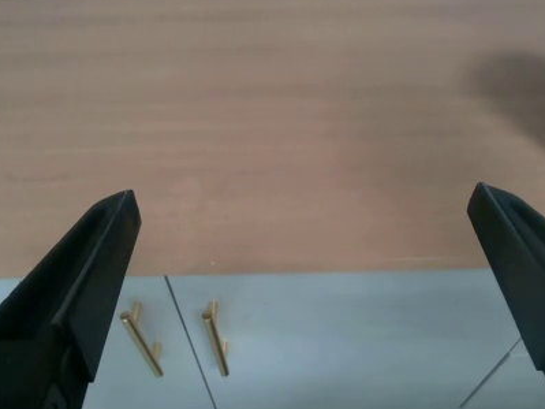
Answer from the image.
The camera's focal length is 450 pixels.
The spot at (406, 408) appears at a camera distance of 605 mm.
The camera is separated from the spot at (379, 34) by 600 mm.
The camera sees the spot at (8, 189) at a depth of 427 mm.
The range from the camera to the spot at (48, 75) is 553 mm.
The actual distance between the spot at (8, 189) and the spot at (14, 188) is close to 5 mm.
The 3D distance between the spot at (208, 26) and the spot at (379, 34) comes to 236 mm.
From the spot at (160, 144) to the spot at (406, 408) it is 484 mm.
